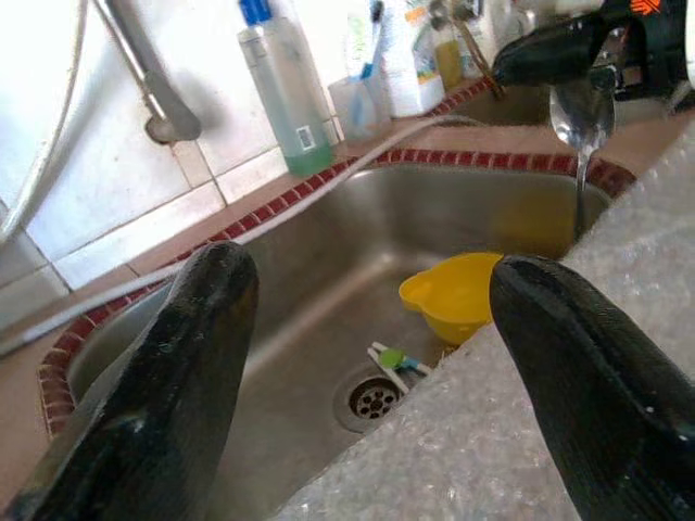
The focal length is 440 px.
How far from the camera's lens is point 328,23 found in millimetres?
588

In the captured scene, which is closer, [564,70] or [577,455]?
[577,455]

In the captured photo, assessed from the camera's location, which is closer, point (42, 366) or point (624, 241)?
point (624, 241)

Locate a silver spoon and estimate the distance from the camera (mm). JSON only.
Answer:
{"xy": [581, 113], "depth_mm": 268}

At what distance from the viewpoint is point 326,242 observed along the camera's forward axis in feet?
1.73

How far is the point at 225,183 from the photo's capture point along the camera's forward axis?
0.53 m

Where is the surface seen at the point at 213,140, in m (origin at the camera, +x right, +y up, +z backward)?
(-0.165, 0.139, -0.515)

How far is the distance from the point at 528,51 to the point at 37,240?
0.45 meters

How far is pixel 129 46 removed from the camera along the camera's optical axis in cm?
42.0

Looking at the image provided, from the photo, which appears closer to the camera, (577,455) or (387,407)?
(577,455)

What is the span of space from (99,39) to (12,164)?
143 millimetres

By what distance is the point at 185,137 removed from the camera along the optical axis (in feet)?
1.41

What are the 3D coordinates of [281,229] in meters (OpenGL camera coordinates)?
(-0.079, 0.032, -0.484)

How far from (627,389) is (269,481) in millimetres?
377

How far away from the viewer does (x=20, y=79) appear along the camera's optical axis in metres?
0.39

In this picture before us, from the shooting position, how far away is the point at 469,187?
46.4 centimetres

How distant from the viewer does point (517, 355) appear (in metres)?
0.09

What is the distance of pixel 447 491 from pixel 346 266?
421 millimetres
